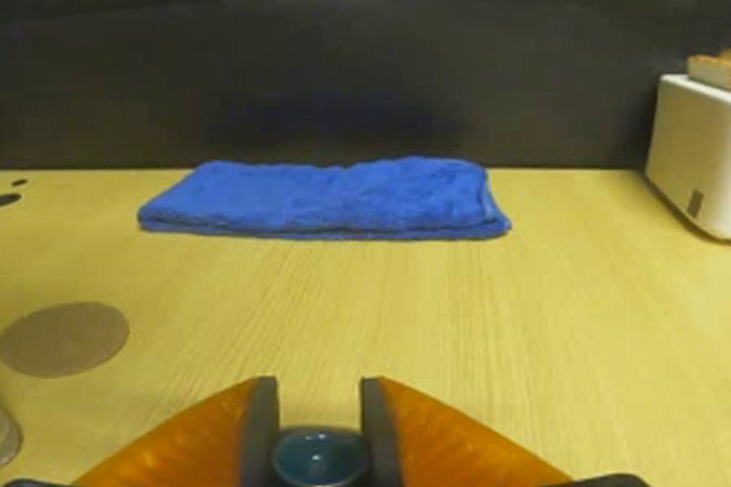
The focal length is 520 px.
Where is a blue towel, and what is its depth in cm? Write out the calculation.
Location: (403, 196)
Edges: (156, 198), (493, 198)
Apparent span = 493 − 156 = 337 px
Actual span ≈ 37.6 cm
Depth = focal length × actual span / apparent span = 520 × 37.6 / 337 = 58.0 cm
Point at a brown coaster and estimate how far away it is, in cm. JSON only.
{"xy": [61, 340], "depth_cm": 35.9}
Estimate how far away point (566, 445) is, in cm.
23.0
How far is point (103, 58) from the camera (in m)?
0.629
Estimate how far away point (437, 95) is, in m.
0.608
